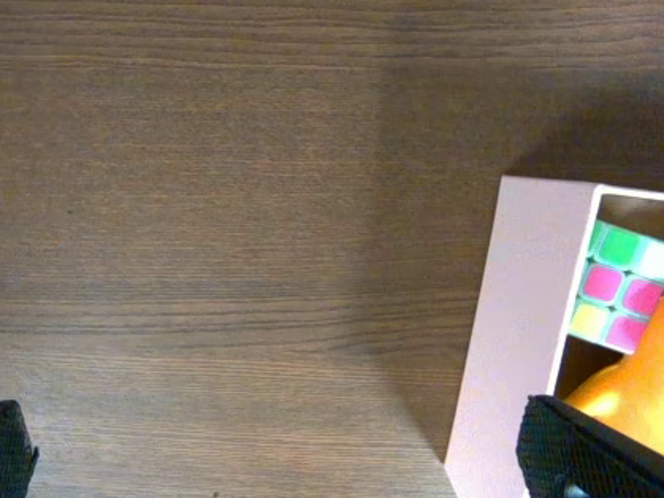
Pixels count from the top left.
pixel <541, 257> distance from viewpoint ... 24.7 centimetres
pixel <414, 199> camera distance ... 30.8 centimetres
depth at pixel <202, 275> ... 31.0 centimetres
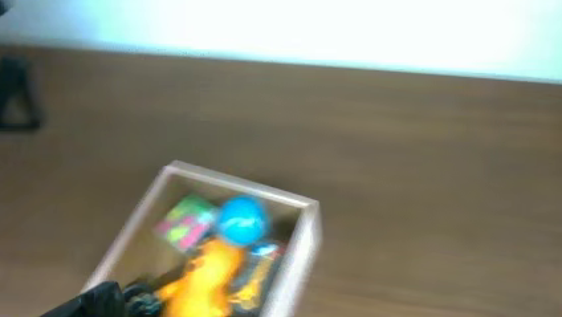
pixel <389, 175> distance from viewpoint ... 62.7 centimetres
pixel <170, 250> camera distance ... 59.4 centimetres
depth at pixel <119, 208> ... 65.5 centimetres
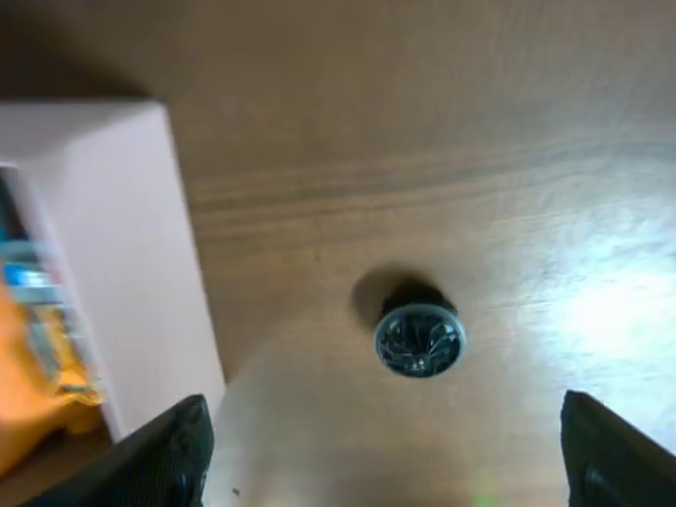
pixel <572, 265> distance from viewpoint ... 25.3 centimetres
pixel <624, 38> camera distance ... 20.0 centimetres
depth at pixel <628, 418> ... 30.1 centimetres
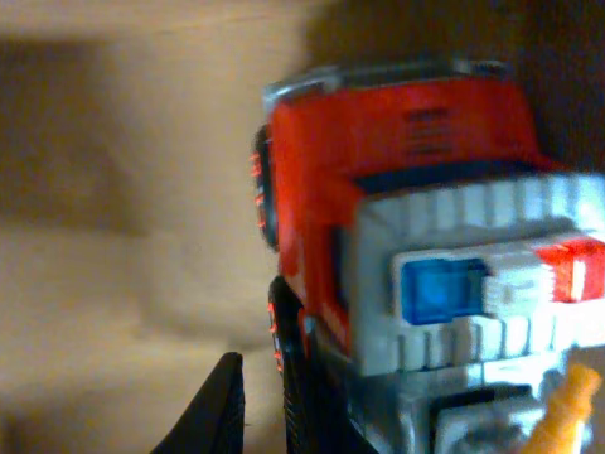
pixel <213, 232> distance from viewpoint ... 12.6 centimetres
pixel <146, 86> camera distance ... 11.0 centimetres
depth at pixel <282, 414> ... 15.0 centimetres
